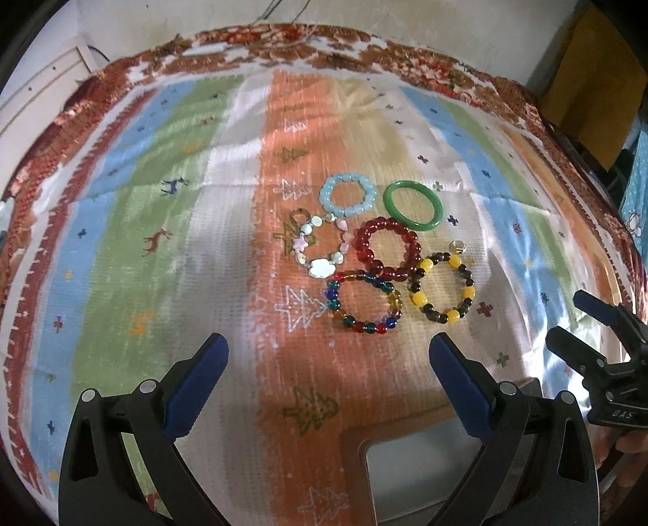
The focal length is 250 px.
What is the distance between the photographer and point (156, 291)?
0.583 feet

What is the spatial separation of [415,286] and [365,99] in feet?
1.298

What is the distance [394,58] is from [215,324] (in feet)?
2.889

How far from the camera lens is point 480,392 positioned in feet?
0.206

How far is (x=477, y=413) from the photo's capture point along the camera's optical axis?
0.060 metres

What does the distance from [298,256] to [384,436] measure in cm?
16.8

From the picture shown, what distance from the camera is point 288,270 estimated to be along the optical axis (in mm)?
212

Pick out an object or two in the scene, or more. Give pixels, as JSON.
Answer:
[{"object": "yellow-and-dark bracelet", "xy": [442, 286]}, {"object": "red bracelet", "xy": [386, 248]}, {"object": "shell bracelet", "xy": [319, 247]}, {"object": "green bangle", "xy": [412, 205]}, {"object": "multicolour bracelet", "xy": [364, 302]}, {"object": "pale blue bracelet", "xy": [346, 194]}]

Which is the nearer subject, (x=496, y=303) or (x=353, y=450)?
(x=353, y=450)

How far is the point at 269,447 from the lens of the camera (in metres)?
0.137

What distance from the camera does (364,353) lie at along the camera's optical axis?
187 millimetres

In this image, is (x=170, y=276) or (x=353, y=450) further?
(x=170, y=276)

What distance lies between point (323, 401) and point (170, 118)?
1.549 feet

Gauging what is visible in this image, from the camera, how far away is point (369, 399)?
169mm

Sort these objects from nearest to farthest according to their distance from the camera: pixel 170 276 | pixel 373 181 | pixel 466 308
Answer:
pixel 170 276 → pixel 466 308 → pixel 373 181

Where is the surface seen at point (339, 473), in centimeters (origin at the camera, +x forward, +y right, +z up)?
(13.6, 0.8, -15.1)

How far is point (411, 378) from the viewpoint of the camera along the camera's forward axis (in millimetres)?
180

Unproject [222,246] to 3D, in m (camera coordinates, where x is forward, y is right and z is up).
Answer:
(0.211, -0.096, 0.019)
